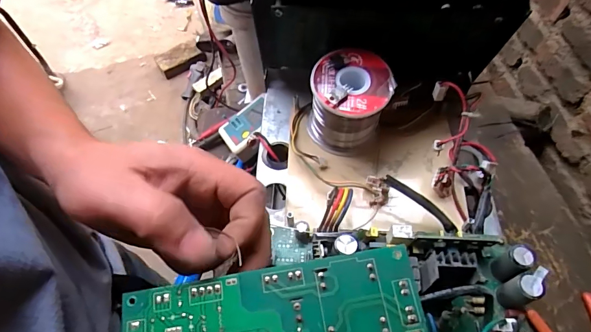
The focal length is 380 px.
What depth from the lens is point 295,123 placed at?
1.105ft

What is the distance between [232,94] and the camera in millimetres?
586

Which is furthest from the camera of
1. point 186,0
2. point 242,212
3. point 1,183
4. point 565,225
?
point 186,0

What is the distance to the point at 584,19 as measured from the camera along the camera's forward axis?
54.5 centimetres

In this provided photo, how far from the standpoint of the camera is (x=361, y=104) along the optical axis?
10.43 inches

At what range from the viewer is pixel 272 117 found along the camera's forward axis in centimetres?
34.2

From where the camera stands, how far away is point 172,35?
177.8 cm

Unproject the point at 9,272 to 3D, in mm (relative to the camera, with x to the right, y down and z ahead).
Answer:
(-169, 63, 227)

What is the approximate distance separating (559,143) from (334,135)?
525 mm

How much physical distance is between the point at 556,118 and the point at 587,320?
349 millimetres

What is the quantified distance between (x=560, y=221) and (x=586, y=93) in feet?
0.794

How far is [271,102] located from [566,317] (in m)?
0.385

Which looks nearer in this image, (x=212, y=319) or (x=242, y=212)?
(x=212, y=319)

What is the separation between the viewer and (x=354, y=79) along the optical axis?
27.2 centimetres

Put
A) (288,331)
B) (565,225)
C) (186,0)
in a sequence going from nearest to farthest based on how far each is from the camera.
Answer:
1. (288,331)
2. (565,225)
3. (186,0)

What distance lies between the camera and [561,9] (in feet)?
1.917

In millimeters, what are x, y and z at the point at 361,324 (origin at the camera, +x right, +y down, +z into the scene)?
(31, 73, 178)

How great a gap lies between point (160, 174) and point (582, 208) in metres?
0.677

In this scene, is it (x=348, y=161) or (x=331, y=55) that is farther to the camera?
(x=348, y=161)

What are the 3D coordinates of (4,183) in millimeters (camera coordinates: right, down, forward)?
(-189, 11, 249)

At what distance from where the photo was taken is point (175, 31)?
178.3cm

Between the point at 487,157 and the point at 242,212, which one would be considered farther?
the point at 487,157
